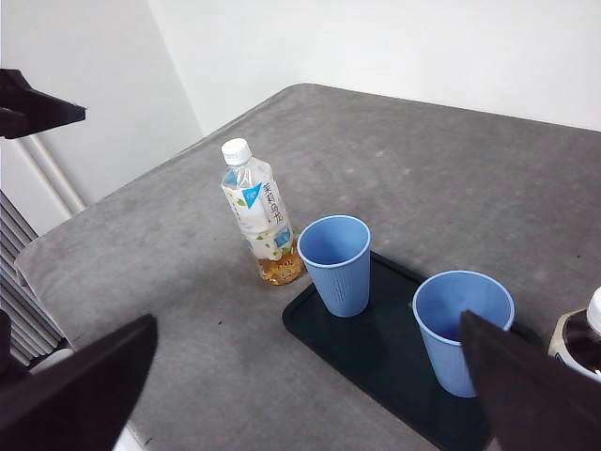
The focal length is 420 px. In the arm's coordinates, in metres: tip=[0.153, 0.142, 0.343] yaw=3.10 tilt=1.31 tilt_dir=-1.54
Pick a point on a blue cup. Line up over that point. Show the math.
Blue cup: at (449, 293)
Going straight down, the gripper lands: below the picture
Gap right in the picture ≈ 0.083 m
Gap up in the picture ≈ 0.211 m
Picture right, in the arm's axes = (cos(yaw), sin(yaw)) = (cos(3.10), sin(3.10)) = (-0.999, 0.042)
Picture up, in the arm's axes = (-sin(yaw), cos(yaw)) = (-0.042, -0.999)
Move = gap right · picture right + gap up · picture up = 0.083 · (-0.999, 0.042) + 0.211 · (-0.042, -0.999) = (-0.092, -0.207) m
Target = tip + move = (0.153, 0.142) + (-0.092, -0.207) = (0.061, -0.065) m
Length of the move = √((-0.092)² + (-0.207)²) = 0.227 m
Lined up before the move (within 0.02 m)? 0.227 ≥ 0.02, so no
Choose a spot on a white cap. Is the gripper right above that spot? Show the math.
White cap: at (237, 152)
Going straight down, the gripper lands: below the picture
Gap right in the picture ≈ -0.105 m
Gap up in the picture ≈ 0.337 m
Picture right, in the arm's axes = (cos(yaw), sin(yaw)) = (cos(3.10), sin(3.10)) = (-0.999, 0.042)
Picture up, in the arm's axes = (-sin(yaw), cos(yaw)) = (-0.042, -0.999)
Move = gap right · picture right + gap up · picture up = -0.105 · (-0.999, 0.042) + 0.337 · (-0.042, -0.999) = (0.091, -0.341) m
Target = tip + move = (0.153, 0.142) + (0.091, -0.341) = (0.244, -0.199) m
Length of the move = √(0.091² + (-0.341)²) = 0.353 m
Lined up (within 0.02 m)? 0.353 ≥ 0.02, so no
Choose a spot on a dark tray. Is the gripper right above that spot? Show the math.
Dark tray: at (374, 347)
Going straight down, the gripper lands: below the picture
Gap right in the picture ≈ 0.000 m
Gap up in the picture ≈ 0.218 m
Picture right, in the arm's axes = (cos(yaw), sin(yaw)) = (cos(3.10), sin(3.10)) = (-0.999, 0.042)
Picture up, in the arm's axes = (-sin(yaw), cos(yaw)) = (-0.042, -0.999)
Move = gap right · picture right + gap up · picture up = 0.000 · (-0.999, 0.042) + 0.218 · (-0.042, -0.999) = (-0.009, -0.218) m
Target = tip + move = (0.153, 0.142) + (-0.009, -0.218) = (0.144, -0.076) m
Length of the move = √((-0.009)² + (-0.218)²) = 0.218 m
Lined up (within 0.02 m)? 0.218 ≥ 0.02, so no
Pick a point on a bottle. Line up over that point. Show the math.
Bottle: at (249, 185)
Going straight down, the gripper lands: below the picture
Gap right in the picture ≈ -0.102 m
Gap up in the picture ≈ 0.324 m
Picture right, in the arm's axes = (cos(yaw), sin(yaw)) = (cos(3.10), sin(3.10)) = (-0.999, 0.042)
Picture up, in the arm's axes = (-sin(yaw), cos(yaw)) = (-0.042, -0.999)
Move = gap right · picture right + gap up · picture up = -0.102 · (-0.999, 0.042) + 0.324 · (-0.042, -0.999) = (0.088, -0.328) m
Target = tip + move = (0.153, 0.142) + (0.088, -0.328) = (0.241, -0.186) m
Length of the move = √(0.088² + (-0.328)²) = 0.340 m
Lined up before the move (within 0.02 m)? 0.340 ≥ 0.02, so no
